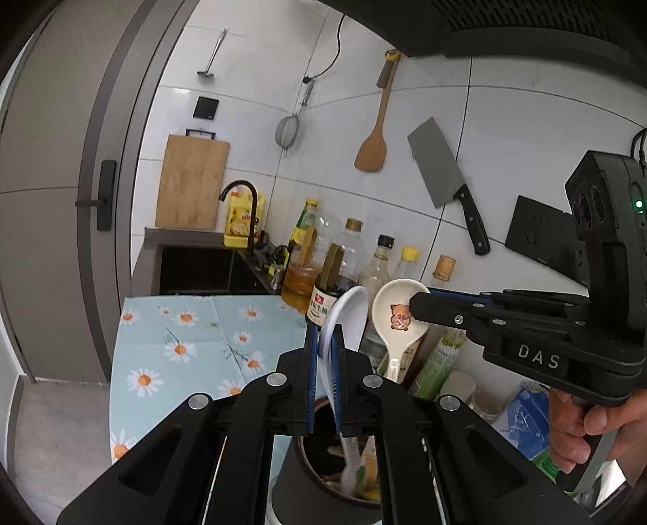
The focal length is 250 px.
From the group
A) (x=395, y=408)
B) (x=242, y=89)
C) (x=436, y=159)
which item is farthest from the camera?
(x=242, y=89)

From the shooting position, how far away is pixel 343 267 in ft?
1.752

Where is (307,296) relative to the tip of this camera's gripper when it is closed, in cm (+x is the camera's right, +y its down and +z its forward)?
(-4.4, 3.1, 49.5)

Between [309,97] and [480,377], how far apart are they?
3.487 feet

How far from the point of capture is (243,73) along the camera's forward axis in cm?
73.7

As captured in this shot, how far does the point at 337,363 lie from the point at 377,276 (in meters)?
0.405

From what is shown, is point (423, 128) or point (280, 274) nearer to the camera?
point (423, 128)

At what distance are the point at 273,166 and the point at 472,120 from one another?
0.837m

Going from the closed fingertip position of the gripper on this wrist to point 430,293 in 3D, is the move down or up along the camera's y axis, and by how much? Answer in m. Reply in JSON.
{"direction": "up", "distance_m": 0.020}

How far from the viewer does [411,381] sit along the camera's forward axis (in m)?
0.409

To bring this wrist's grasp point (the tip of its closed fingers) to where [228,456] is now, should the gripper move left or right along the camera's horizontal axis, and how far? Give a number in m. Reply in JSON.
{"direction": "left", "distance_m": 0.023}

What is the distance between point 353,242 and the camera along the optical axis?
0.527 meters

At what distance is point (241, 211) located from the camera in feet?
3.086

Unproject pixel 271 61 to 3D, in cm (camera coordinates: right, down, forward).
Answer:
(-22.7, -88.7, 76.4)

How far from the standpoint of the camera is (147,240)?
79.4cm

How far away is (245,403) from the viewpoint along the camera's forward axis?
6.5 centimetres

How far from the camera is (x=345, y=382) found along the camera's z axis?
0.265 feet

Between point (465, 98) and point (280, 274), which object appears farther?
point (280, 274)

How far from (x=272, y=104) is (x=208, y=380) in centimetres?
102.0

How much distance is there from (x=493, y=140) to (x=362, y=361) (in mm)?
448

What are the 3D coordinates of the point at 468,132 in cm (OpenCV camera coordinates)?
(26.9, -25.8, 35.9)

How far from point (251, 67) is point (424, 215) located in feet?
3.024

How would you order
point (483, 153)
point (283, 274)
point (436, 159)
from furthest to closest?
1. point (283, 274)
2. point (436, 159)
3. point (483, 153)

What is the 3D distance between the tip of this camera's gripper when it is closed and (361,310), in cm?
3.9

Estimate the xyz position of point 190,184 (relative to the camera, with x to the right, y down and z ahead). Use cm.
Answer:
(-51.8, -32.9, 82.1)

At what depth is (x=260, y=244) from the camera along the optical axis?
953mm

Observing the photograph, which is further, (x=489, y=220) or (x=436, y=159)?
(x=436, y=159)
